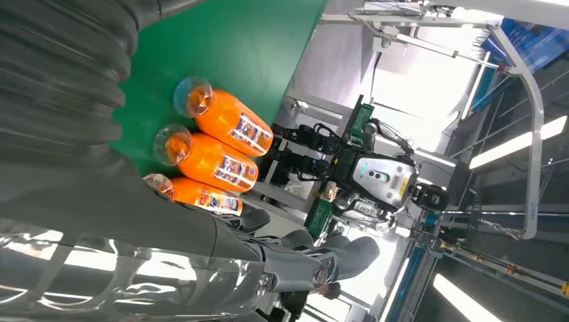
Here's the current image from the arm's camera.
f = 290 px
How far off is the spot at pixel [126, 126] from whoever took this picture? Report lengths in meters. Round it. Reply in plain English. Close to 0.32 meters.
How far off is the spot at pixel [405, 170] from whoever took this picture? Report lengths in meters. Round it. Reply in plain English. Close to 1.45 meters.
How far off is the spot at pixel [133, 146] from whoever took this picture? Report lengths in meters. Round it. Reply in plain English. Close to 0.34 meters.
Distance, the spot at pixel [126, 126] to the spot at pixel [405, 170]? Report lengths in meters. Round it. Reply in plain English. Roughly 1.38 meters in a straight line.
